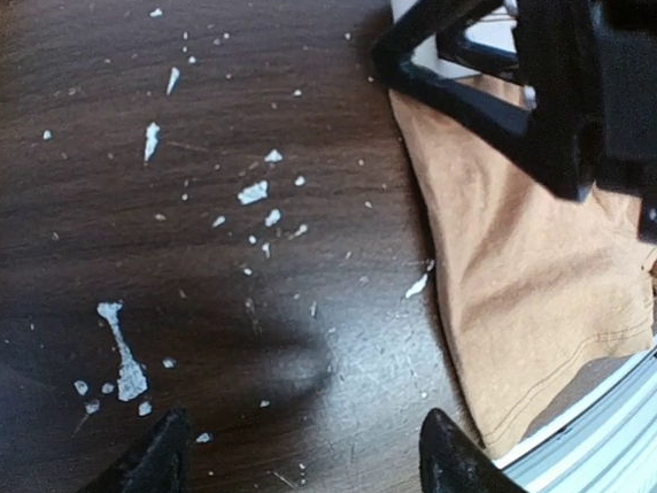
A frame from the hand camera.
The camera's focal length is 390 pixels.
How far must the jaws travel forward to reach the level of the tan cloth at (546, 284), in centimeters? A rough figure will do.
Around 6 cm
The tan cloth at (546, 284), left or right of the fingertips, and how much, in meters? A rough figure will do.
0.11 m right
